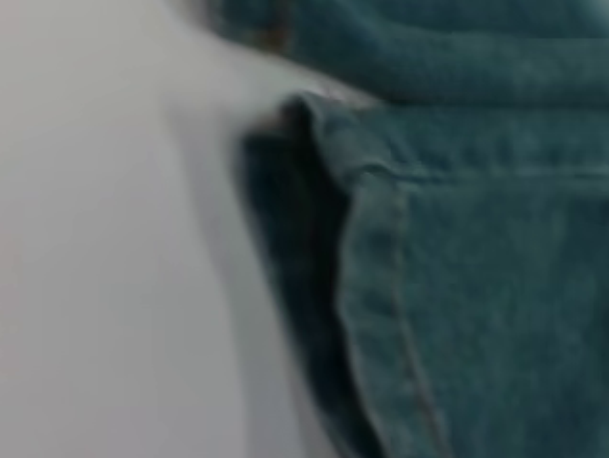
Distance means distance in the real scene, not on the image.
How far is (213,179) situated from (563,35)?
0.15 m

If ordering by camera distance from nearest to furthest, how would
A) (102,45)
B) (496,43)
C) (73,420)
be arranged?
(73,420) < (102,45) < (496,43)

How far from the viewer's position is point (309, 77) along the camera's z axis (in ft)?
0.87

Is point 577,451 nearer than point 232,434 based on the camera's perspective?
No

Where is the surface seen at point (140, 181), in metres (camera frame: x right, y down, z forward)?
(-0.030, -0.009, 0.220)

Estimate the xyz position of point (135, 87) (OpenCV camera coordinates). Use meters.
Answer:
(-0.033, -0.027, 0.230)

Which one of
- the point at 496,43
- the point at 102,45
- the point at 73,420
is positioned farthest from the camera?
the point at 496,43

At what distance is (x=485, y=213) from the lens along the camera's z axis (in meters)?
0.27

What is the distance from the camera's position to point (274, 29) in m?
0.25

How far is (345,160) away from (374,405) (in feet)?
0.18

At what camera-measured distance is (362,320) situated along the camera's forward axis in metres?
0.23

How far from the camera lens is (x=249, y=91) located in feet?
0.82

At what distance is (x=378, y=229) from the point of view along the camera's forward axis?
24.3 centimetres

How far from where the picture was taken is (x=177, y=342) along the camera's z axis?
20.8cm

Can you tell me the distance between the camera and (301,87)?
0.26 meters

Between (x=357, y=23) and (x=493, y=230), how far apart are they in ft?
0.19

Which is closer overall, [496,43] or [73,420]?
[73,420]

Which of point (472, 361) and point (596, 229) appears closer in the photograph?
point (472, 361)

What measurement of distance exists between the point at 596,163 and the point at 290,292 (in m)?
0.11

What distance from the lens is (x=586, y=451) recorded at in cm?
26.6

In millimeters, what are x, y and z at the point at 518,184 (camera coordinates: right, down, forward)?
(52, -11, 281)

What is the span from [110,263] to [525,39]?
0.14 meters
